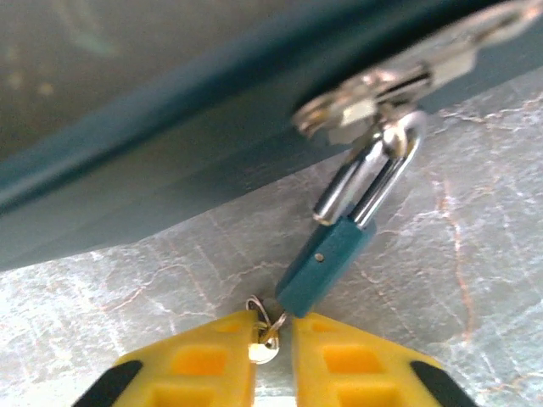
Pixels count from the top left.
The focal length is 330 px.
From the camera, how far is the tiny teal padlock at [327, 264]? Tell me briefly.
The estimated depth of the tiny teal padlock at [327, 264] from the camera is 64 millimetres.
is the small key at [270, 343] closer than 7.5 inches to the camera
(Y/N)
Y
